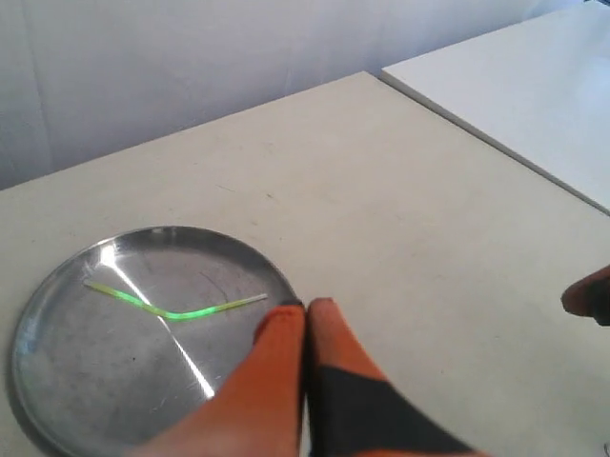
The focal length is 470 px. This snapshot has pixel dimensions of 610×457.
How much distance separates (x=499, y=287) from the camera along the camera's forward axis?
561 millimetres

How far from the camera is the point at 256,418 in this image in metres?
0.07

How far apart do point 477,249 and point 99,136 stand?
1.839ft

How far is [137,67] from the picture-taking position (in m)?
0.67

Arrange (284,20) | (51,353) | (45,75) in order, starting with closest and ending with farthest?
(51,353), (45,75), (284,20)

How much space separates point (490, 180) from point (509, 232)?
0.371 feet

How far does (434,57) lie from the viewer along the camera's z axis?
99.4 cm

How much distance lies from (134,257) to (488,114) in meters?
0.66

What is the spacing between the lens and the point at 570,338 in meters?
0.52

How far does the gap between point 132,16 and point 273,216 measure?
12.82 inches

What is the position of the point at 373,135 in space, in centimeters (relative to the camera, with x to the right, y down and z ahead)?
(11.4, -11.5, 76.3)

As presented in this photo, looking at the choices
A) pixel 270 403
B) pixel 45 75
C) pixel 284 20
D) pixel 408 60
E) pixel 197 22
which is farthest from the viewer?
pixel 408 60

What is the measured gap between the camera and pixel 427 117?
2.751 feet

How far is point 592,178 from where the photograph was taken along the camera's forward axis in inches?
29.92

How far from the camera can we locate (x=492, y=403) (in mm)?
447

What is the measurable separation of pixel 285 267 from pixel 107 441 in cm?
23.3

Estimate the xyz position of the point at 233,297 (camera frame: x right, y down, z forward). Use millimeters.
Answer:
(-73, 95, 491)

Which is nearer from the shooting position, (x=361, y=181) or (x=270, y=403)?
(x=270, y=403)

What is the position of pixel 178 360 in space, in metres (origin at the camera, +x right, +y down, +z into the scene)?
(-0.115, 0.142, 0.436)

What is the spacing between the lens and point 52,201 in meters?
0.55

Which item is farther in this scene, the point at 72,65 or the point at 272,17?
the point at 272,17

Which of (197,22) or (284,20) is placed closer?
(197,22)

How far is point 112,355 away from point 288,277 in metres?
0.19
